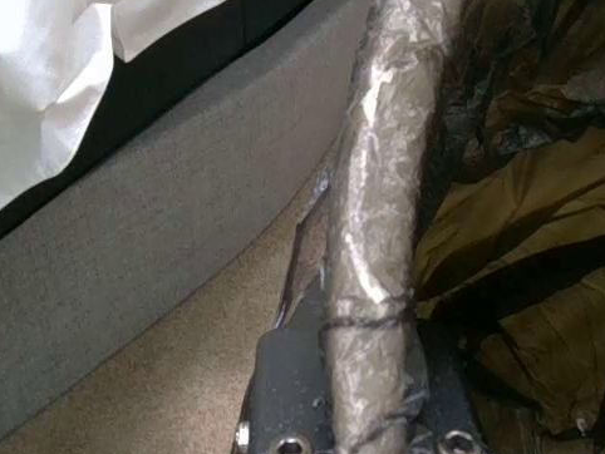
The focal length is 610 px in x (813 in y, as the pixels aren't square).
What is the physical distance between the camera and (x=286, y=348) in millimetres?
130

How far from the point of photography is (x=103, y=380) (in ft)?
2.12

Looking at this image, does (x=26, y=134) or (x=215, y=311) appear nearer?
(x=26, y=134)

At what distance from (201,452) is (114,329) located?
14.6 centimetres

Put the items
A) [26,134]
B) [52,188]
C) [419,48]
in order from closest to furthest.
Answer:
[419,48] → [26,134] → [52,188]

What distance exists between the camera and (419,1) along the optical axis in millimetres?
124

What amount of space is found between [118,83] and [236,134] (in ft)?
0.61

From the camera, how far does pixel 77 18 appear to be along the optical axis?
41.9 cm

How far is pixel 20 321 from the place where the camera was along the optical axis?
56.3 cm

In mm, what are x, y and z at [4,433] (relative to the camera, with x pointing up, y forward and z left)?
(-152, 587, 292)

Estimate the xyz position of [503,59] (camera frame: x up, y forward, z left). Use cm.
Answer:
(3.5, 17.3, -5.6)

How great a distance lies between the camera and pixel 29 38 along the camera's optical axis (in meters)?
0.36

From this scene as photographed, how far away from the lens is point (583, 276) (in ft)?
0.77

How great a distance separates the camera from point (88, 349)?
0.64 meters

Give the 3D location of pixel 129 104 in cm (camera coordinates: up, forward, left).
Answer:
(8.7, 59.0, 16.6)

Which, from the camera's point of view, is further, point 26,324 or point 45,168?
point 26,324

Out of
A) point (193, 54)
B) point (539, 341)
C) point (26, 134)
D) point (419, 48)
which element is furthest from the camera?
point (193, 54)

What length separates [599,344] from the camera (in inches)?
9.49

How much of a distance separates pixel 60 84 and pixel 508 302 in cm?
28.6

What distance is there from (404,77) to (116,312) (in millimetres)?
580

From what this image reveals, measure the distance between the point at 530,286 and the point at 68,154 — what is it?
0.29 meters

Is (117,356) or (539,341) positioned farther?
(117,356)

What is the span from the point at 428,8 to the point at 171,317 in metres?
0.62
